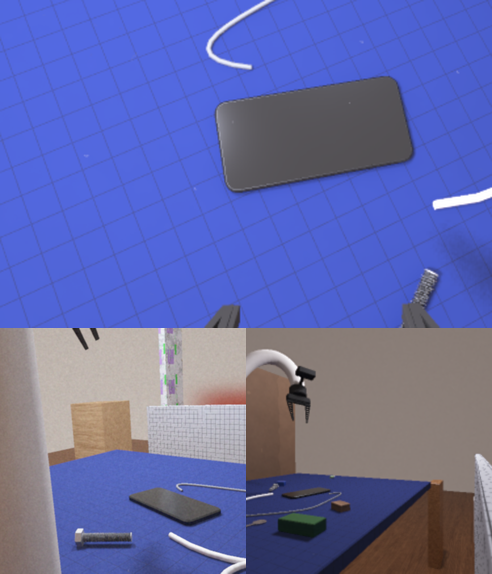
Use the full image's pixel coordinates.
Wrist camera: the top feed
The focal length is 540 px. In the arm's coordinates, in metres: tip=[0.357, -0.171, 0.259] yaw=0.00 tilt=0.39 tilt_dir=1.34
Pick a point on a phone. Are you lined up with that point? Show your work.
Phone: pixel (311, 133)
Spot straight below the gripper: (289, 272)
Offset right in the picture: about 0.017 m
Offset up in the picture: about 0.106 m
Picture right, in the arm's axes = (cos(yaw), sin(yaw)) = (cos(0.00), sin(0.00)) = (1.000, 0.000)
Picture up, in the arm's axes = (-sin(yaw), cos(yaw)) = (0.000, 1.000)
Move = offset right * picture right + offset up * picture up = 0.017 * (1.000, 0.000) + 0.106 * (0.000, 1.000) = (0.017, 0.106) m
New position = tip + move = (0.357, -0.171) + (0.017, 0.106) = (0.374, -0.065) m
Distance to move = sqrt(0.017^2 + 0.106^2) = 0.107 m
Lined up (within 0.02 m)? 0.107 >= 0.02, so no
